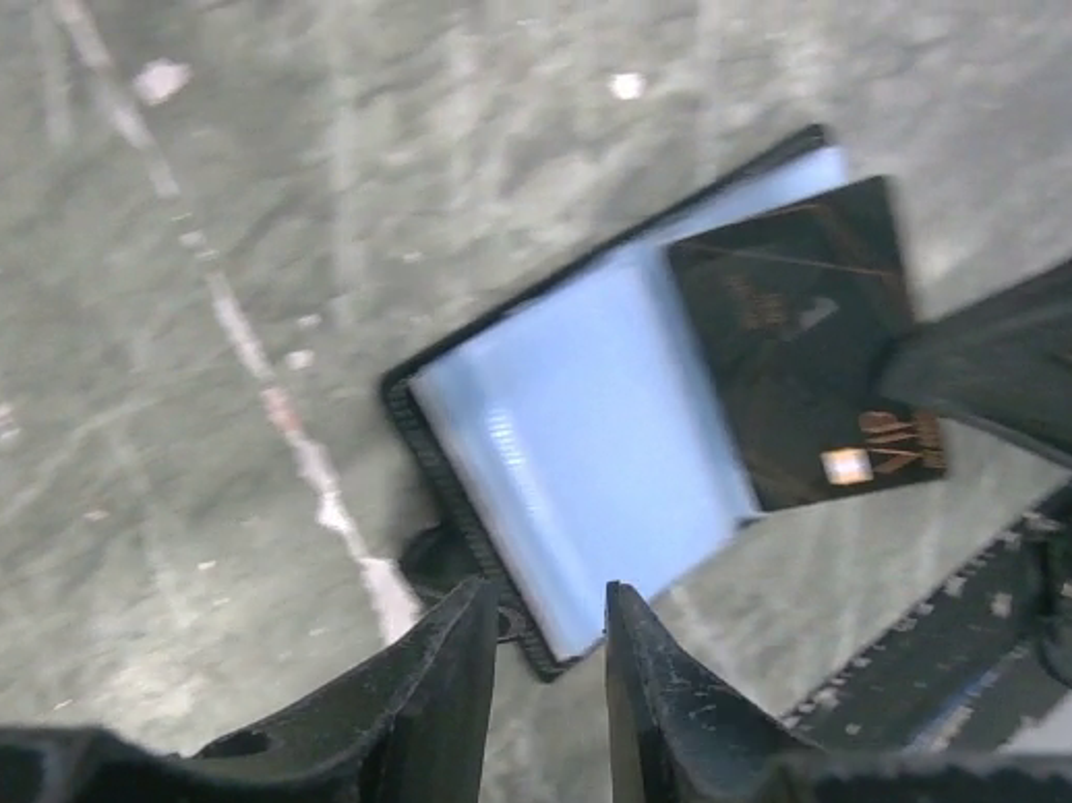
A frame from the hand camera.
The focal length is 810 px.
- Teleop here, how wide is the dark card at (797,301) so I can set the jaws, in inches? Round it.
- 2 inches
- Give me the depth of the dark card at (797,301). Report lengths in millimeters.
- 193 millimeters
